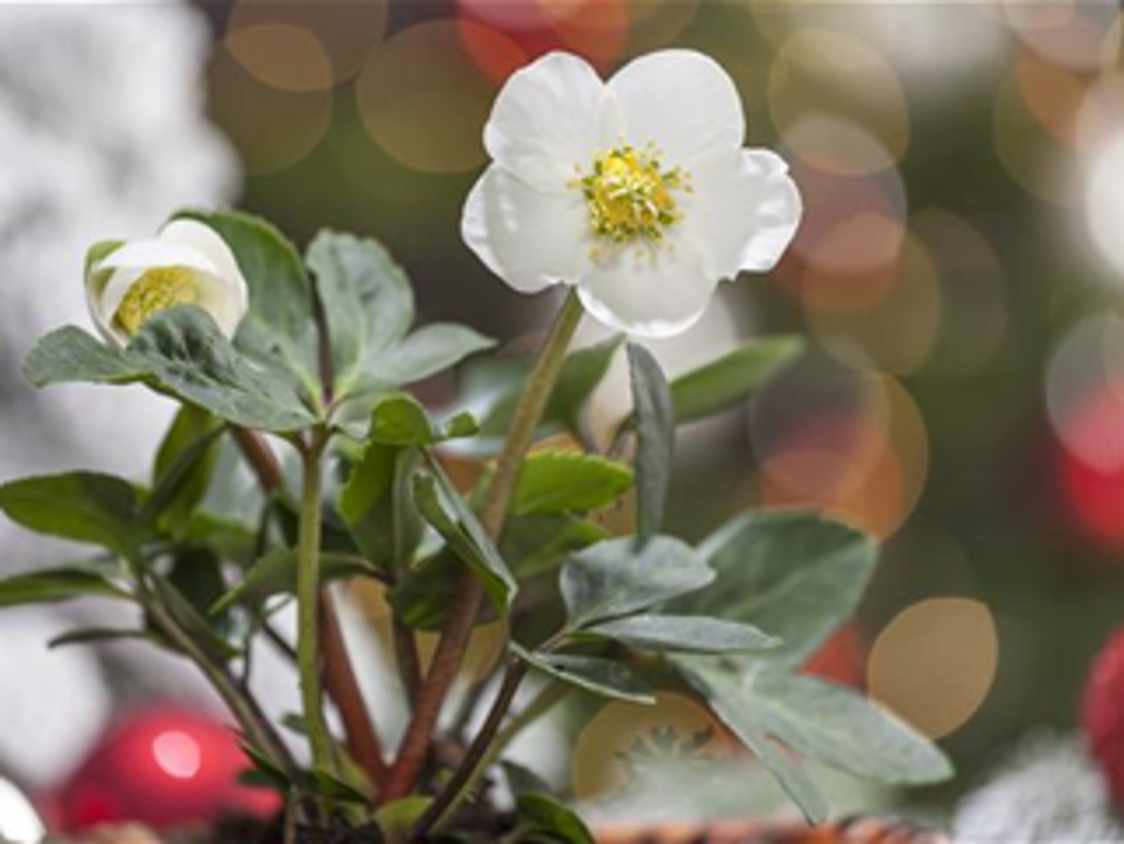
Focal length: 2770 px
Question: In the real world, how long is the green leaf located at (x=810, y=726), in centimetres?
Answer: 7.0

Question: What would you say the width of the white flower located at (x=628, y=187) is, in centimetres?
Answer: 6.6

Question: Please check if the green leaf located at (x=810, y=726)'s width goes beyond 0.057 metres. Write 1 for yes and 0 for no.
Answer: 0

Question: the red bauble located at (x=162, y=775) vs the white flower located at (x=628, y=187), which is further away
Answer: red bauble

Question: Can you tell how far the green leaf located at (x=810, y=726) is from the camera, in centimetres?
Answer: 65.4

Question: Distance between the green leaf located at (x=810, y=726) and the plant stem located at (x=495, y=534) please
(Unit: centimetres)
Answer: 9.0

